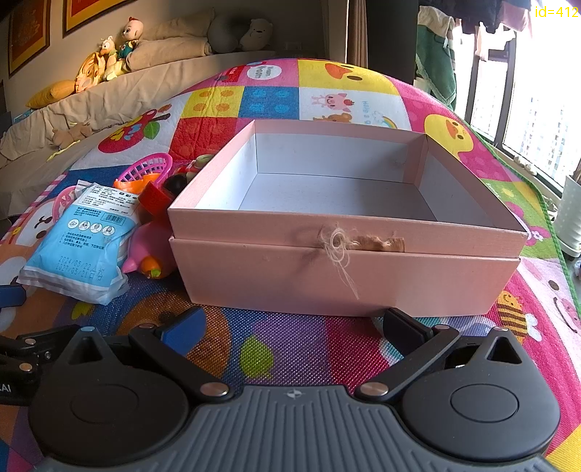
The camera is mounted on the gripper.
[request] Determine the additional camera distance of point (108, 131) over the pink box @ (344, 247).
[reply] 89.5 cm
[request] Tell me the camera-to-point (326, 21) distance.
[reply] 69.4 cm
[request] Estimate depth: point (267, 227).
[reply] 11.1 cm
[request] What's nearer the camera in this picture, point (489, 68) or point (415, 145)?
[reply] Point (415, 145)
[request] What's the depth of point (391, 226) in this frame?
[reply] 10.7 cm
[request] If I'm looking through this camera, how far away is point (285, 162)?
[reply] 30.3 cm
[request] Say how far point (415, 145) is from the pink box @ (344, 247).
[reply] 22.9 cm
